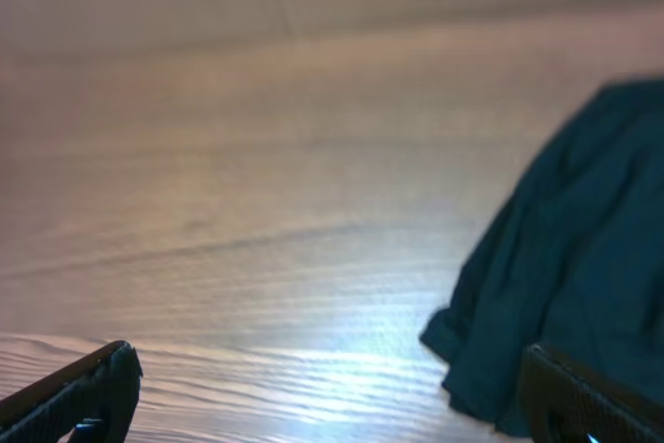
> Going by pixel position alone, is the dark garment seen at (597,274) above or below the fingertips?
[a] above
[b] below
[a] above
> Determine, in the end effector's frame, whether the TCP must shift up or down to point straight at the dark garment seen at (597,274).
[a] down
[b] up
[a] down
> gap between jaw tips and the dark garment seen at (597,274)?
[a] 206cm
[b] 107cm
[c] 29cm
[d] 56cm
[c] 29cm
